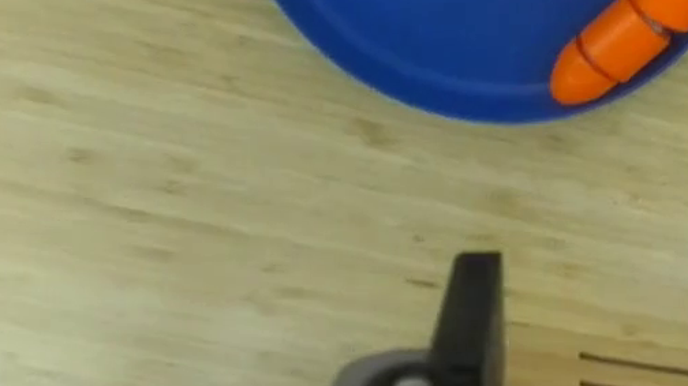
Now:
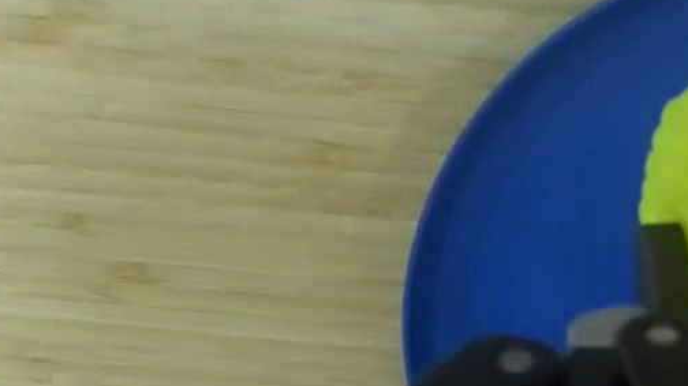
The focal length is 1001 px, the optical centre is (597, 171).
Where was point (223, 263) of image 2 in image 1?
out of view
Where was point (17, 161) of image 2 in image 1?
out of view
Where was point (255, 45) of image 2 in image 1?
out of view
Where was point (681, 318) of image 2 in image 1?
on the gripper
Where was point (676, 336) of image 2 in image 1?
on the gripper
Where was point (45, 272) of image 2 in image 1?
out of view
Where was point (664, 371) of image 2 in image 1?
on the gripper
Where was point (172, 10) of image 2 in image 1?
out of view
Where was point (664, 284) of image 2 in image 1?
on the gripper
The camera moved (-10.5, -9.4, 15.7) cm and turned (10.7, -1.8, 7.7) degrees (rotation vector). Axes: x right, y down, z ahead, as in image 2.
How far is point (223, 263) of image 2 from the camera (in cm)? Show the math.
Match in image 1: out of view, so can't triangulate
Depth by eye ~ 33.0 cm
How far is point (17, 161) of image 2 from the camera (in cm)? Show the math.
Match in image 1: out of view, so can't triangulate
Depth by eye ~ 31.9 cm
